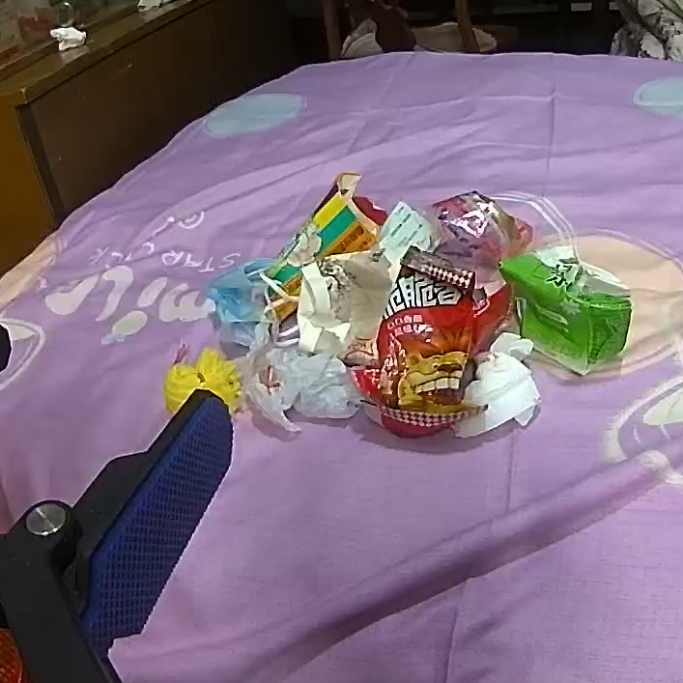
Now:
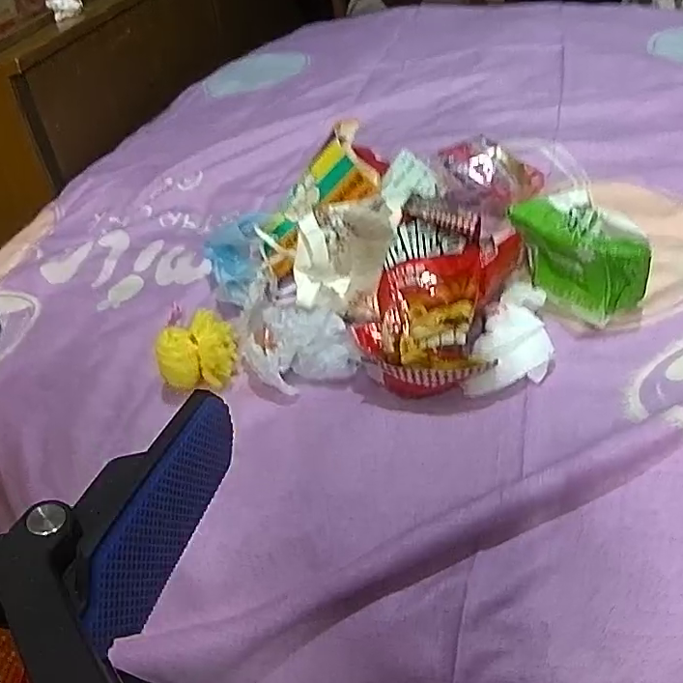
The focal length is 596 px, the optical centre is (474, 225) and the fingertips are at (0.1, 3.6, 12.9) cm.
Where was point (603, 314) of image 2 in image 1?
[585, 363]
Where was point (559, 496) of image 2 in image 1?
[543, 529]
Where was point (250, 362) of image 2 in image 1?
[254, 400]
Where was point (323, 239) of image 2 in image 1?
[325, 287]
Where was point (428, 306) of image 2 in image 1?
[424, 354]
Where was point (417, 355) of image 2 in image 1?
[413, 399]
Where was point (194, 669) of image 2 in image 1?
out of view
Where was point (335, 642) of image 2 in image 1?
[334, 661]
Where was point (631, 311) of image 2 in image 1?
[612, 360]
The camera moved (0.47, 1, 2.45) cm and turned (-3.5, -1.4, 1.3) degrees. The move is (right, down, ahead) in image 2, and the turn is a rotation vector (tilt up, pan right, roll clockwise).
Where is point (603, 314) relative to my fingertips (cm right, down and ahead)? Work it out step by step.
Same point in image 1: (585, 363)
Lens distortion: small
Without the rotation = (585, 363) rotated by (3.5, 1.4, -1.3) degrees = (601, 323)
Shift in y = 323 - 314 = 9 px, too small to triangulate
Depth by eye: about 32.8 cm
Right of the camera = (x - centre x) * depth / focal length = (603 - 474) * 32.8 / 596 = 7.1 cm
Down from the camera = (y - centre y) * depth / focal length = (314 - 225) * 32.8 / 596 = 4.9 cm
Offset = (right, down, depth) - fingertips = (7.1, 4.9, 32.8) - (0.1, 3.6, 12.9) = (7.0, 1.3, 19.9) cm
Would closing now pinch that exact spot? no
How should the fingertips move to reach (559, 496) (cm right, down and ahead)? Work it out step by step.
Same point in image 1: (543, 529)
Lens distortion: too large to triangulate
Depth by eye: about 24.6 cm
Right of the camera: about 3.8 cm
Down from the camera: about 12.1 cm
Offset = (right, down, depth) - fingertips = (3.8, 12.1, 24.6) - (0.1, 3.6, 12.9) = (3.7, 8.5, 11.7) cm
Would closing now pinch that exact spot? no
